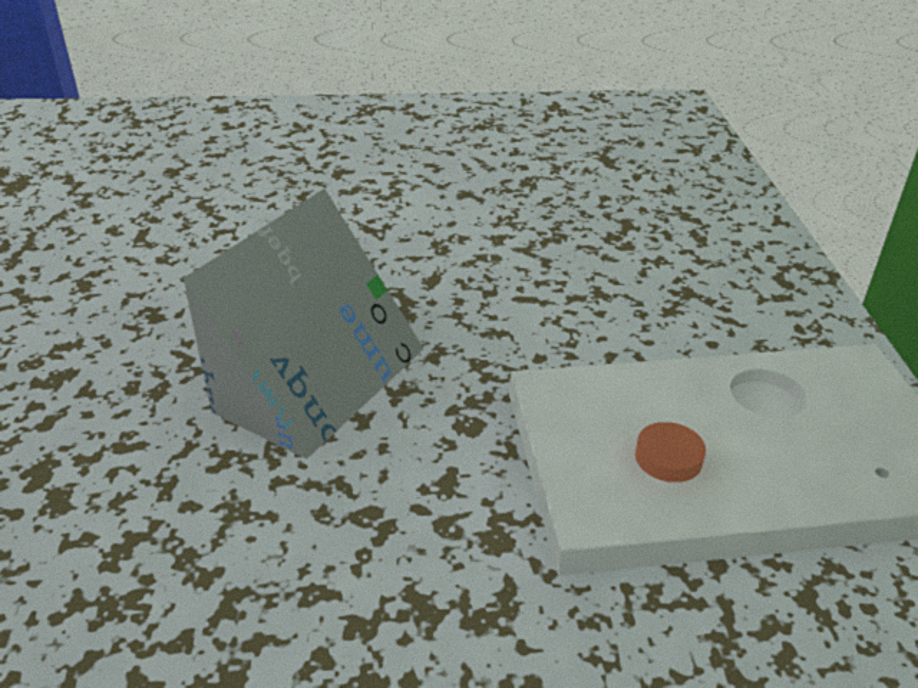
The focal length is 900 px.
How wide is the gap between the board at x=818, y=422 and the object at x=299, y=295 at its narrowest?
55 millimeters
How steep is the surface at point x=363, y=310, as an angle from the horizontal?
53 degrees
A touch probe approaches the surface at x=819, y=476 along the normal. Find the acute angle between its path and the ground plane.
90 degrees
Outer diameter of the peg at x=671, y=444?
29 millimeters
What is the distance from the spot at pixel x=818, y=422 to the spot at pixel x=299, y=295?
243 millimeters
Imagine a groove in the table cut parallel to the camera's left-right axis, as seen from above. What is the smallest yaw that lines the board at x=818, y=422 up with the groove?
8 degrees
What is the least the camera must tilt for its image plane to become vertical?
38 degrees
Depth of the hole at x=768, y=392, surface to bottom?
8 millimeters
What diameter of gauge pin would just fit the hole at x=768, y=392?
35 millimeters
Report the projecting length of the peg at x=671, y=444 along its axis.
8 millimeters
